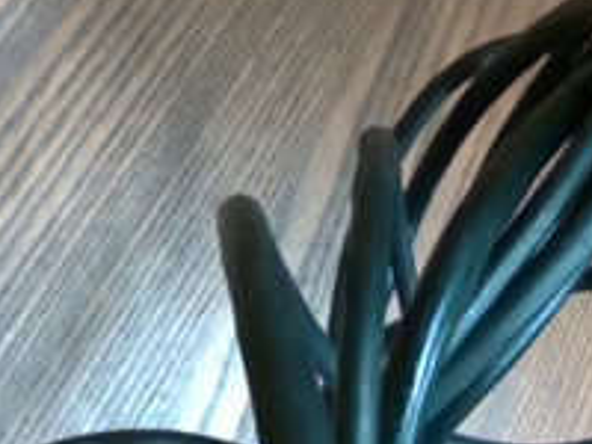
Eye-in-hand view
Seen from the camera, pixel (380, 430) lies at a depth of 9.7 cm.
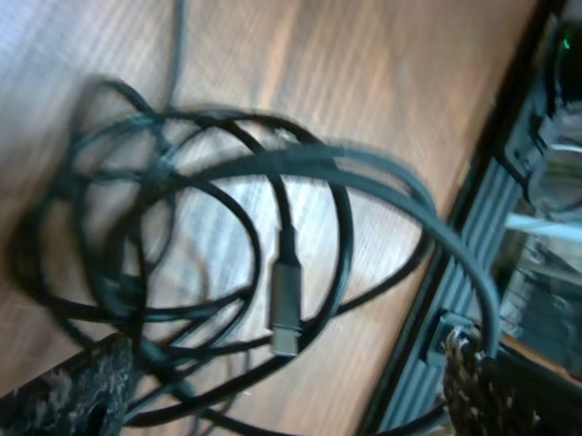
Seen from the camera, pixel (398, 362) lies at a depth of 32.2 cm.
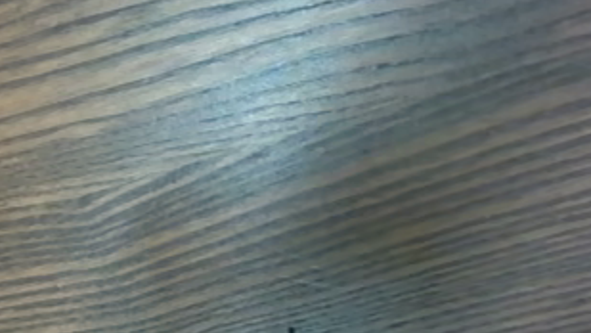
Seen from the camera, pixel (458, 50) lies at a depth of 17.7 cm.
